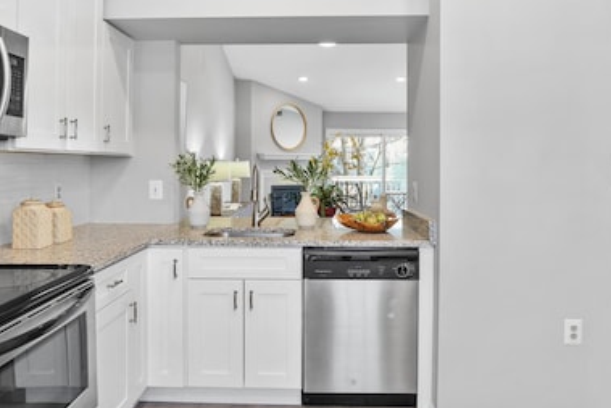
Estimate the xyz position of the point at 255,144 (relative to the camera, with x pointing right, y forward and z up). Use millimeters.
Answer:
(-836, 9600, 1008)

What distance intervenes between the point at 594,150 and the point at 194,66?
169 inches

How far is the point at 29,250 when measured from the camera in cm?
245

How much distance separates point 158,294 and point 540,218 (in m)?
1.85

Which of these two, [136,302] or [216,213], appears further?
[216,213]

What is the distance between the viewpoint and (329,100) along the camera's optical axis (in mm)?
10235

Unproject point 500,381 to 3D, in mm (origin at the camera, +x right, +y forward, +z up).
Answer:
(887, 2648, -803)

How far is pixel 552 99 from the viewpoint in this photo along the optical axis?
100 inches

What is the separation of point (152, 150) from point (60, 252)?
1153mm

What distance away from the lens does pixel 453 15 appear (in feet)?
8.31

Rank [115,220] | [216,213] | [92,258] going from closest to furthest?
[92,258]
[115,220]
[216,213]

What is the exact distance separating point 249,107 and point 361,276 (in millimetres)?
6993

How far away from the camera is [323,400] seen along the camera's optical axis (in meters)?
2.88

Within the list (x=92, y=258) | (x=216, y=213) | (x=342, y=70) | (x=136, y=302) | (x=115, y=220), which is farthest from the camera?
(x=342, y=70)

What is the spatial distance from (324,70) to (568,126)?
5.71 m

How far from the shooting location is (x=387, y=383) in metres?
2.83

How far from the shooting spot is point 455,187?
2590 mm

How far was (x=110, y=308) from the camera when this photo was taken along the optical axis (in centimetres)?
237

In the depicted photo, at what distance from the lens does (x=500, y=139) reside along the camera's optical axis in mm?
2566

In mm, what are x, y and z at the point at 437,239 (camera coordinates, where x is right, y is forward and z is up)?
(606, 2638, -160)

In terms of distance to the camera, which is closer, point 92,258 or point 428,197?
point 92,258

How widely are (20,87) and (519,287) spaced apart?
7.28ft

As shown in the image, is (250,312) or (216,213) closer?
(250,312)
